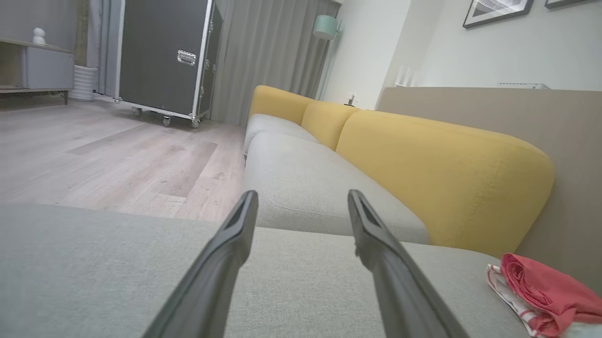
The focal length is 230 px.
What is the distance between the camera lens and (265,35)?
125.22 inches

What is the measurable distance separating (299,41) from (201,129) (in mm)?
1950

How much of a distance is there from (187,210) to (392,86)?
68.48 inches

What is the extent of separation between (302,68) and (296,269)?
11.841ft

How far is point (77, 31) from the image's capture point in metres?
2.20

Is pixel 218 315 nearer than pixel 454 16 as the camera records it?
Yes

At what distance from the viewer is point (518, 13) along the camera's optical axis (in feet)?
3.70

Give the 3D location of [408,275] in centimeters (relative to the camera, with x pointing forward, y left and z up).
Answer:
(6.3, -3.0, -2.7)

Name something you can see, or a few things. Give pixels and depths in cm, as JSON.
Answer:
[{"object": "yellow sofa backrest", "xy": [438, 173], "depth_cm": 79.3}, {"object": "black wheeled case", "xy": [165, 57], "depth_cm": 207.6}]

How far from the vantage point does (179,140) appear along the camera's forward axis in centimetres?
199.8

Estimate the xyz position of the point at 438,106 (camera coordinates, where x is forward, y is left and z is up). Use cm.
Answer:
(125.9, -76.7, 40.1)

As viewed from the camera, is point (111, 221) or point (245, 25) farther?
point (245, 25)

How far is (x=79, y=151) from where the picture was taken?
1.27 m

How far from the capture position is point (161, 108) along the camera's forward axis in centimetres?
222.3

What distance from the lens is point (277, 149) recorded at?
1051 mm

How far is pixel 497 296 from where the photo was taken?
0.37m

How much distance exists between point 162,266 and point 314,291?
17.6 cm

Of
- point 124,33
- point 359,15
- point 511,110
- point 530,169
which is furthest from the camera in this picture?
point 359,15
